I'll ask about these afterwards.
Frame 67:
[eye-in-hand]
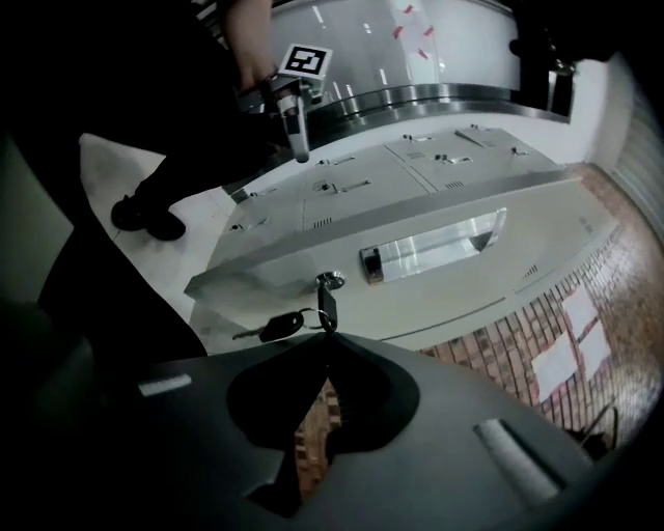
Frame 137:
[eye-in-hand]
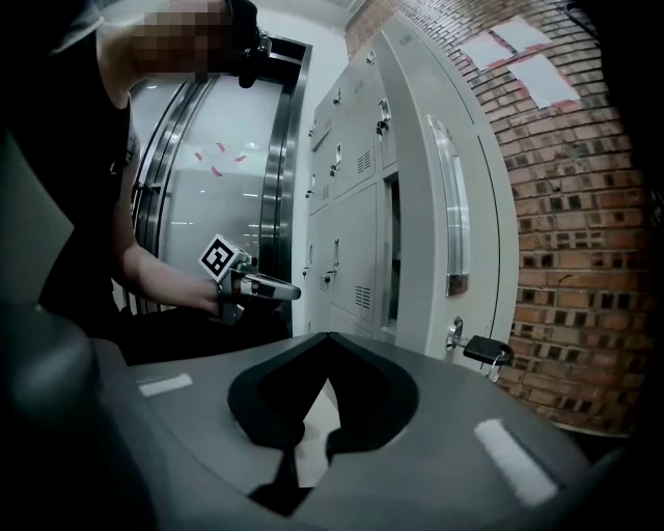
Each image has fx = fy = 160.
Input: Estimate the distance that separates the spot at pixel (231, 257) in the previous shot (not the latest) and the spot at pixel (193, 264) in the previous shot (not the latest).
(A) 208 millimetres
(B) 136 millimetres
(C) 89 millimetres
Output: A
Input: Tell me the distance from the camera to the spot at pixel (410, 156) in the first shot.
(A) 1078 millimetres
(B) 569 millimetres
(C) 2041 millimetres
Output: B
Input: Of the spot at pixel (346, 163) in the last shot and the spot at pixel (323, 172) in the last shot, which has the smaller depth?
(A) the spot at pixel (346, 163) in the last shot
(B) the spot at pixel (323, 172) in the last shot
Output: A
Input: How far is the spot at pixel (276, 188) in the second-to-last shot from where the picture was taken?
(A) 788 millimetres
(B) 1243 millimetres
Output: A
